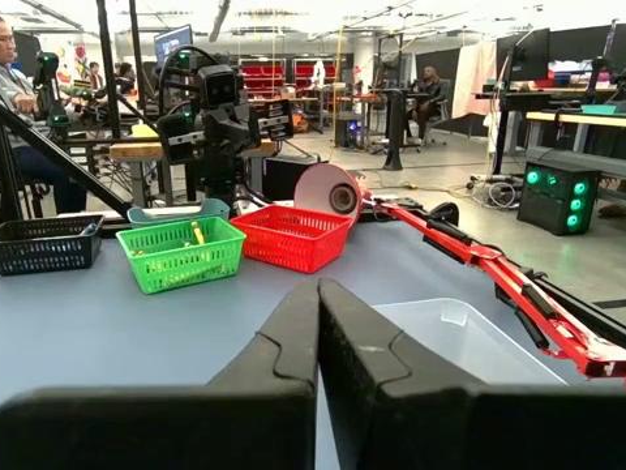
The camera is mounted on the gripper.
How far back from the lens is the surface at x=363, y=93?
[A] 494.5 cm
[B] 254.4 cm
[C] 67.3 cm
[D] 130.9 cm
A
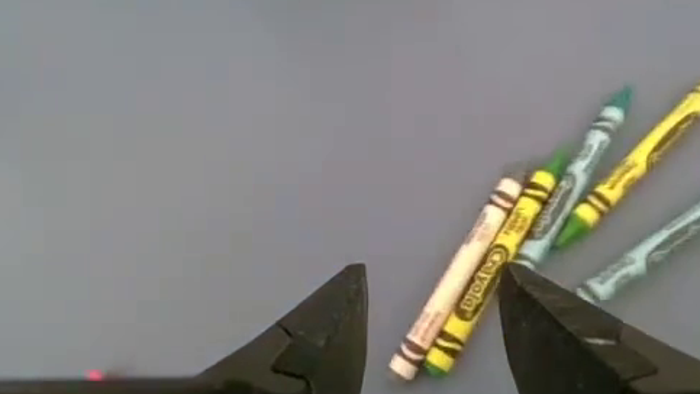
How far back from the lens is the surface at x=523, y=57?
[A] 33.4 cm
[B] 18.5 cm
B
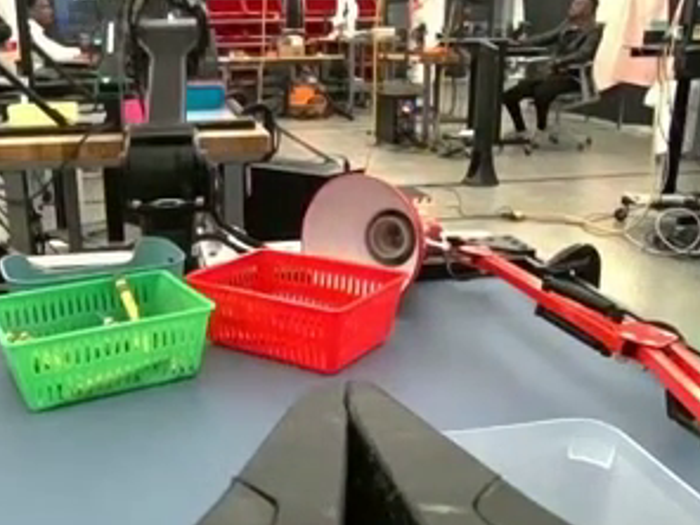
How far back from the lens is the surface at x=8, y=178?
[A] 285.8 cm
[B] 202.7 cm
B
